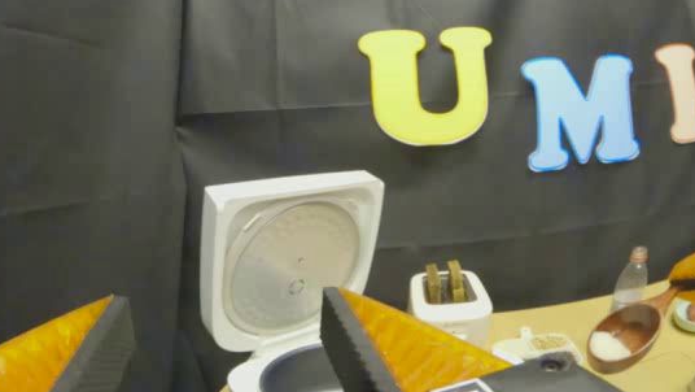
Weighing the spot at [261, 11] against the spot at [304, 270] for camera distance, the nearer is the spot at [304, 270].
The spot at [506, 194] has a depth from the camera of 986 mm.
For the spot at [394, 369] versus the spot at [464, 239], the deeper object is the spot at [464, 239].
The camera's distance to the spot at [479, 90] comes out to 968 mm.
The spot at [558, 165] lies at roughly 963 mm from the camera.
